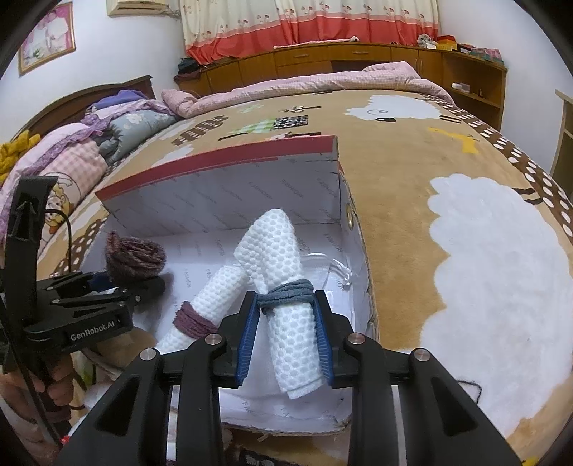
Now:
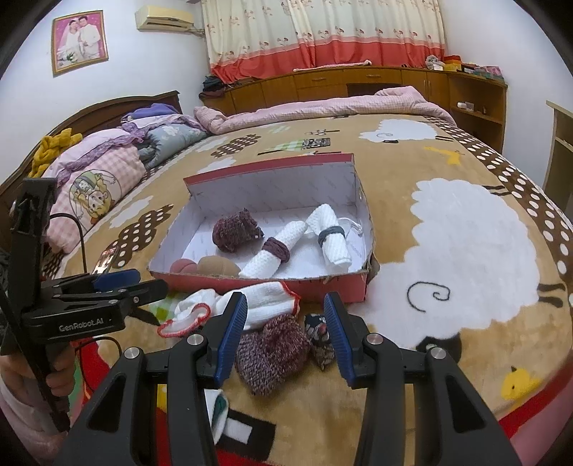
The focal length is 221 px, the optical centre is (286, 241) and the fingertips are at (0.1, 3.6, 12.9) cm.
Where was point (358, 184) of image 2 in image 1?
[346, 195]
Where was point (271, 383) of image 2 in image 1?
out of view
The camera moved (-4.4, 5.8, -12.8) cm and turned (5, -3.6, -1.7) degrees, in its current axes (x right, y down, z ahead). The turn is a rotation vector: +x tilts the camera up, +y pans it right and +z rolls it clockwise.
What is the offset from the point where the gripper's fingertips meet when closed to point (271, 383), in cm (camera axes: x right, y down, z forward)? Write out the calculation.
In image 1: out of view, so can't triangulate
Depth by eye: about 15.4 cm
Right of the camera: about -1.3 cm
Down from the camera: about 11.6 cm
Offset = (right, down, depth) - fingertips = (-1.3, 11.6, 15.4) - (0.1, 3.6, 12.9) = (-1.4, 8.0, 2.5) cm
Would the fingertips close on that exact spot? no
